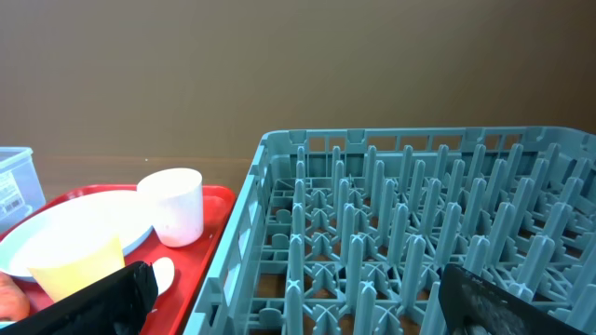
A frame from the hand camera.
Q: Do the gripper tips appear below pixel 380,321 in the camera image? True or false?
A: False.
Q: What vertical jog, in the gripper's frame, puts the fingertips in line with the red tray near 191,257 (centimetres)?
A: Down by 18.2cm.
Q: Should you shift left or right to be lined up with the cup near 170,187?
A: Left.
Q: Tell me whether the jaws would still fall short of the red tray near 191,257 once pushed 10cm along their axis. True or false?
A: True.
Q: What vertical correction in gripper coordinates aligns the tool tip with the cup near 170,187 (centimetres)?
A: Down by 10.7cm.
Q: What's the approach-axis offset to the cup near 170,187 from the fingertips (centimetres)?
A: 25.5cm.
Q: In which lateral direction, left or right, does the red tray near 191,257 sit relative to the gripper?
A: Left.
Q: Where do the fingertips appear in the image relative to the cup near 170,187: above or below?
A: Below.
